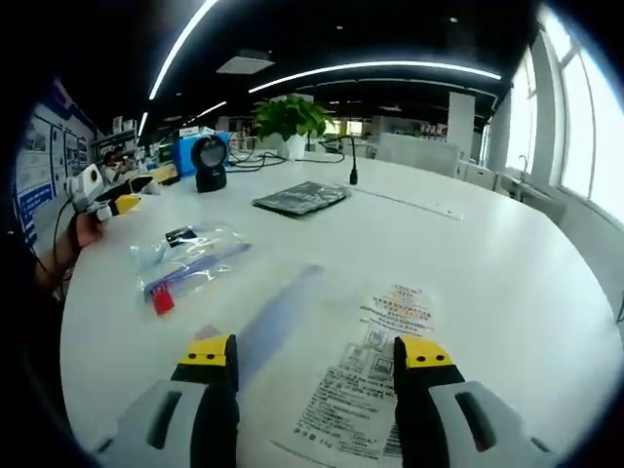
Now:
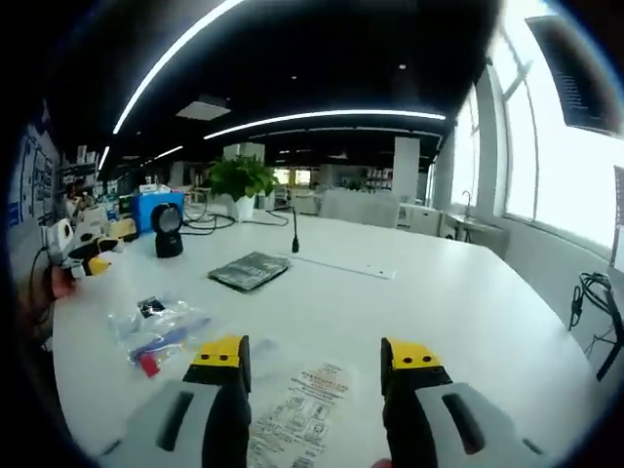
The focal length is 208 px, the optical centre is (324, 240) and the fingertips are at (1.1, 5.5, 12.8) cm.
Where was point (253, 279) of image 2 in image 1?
[306, 204]
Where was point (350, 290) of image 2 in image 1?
[417, 222]
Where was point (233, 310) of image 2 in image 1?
[281, 235]
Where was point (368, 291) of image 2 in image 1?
[436, 226]
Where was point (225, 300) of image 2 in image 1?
[272, 226]
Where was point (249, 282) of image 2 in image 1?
[301, 207]
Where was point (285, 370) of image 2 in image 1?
[349, 296]
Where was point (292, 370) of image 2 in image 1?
[357, 295]
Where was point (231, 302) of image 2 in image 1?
[279, 228]
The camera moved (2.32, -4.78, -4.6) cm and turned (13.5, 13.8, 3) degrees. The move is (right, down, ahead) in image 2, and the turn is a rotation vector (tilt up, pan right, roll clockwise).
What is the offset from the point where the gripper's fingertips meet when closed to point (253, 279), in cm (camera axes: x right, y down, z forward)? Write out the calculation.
Same point in image 1: (306, 204)
Lens distortion: too large to triangulate
Depth by eye ≈ 35.4 cm
Right of the camera ≈ -12.9 cm
Down from the camera ≈ 7.0 cm
Offset = (right, down, depth) - fingertips = (-12.9, 7.0, 35.4) - (1.1, 5.5, 12.8) = (-14.0, 1.5, 22.6) cm
If I closed now, would that point be between the fingertips? no
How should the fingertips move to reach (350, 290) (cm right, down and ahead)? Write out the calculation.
Same point in image 1: (417, 222)
Lens distortion: too large to triangulate
Depth by eye ≈ 36.4 cm
Right of the camera ≈ 4.7 cm
Down from the camera ≈ 8.9 cm
Offset = (right, down, depth) - fingertips = (4.7, 8.9, 36.4) - (1.1, 5.5, 12.8) = (3.6, 3.4, 23.6) cm
If I closed now, would that point be between the fingertips? no
